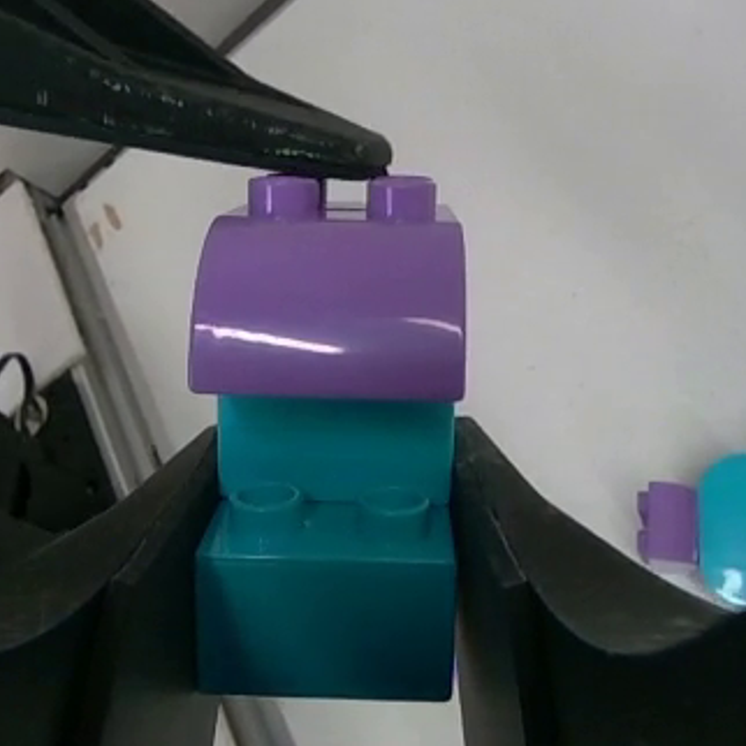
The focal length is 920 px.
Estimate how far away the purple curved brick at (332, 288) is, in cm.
10.9
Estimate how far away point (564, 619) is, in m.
0.07
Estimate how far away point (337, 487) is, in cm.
12.3
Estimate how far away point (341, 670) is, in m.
0.11
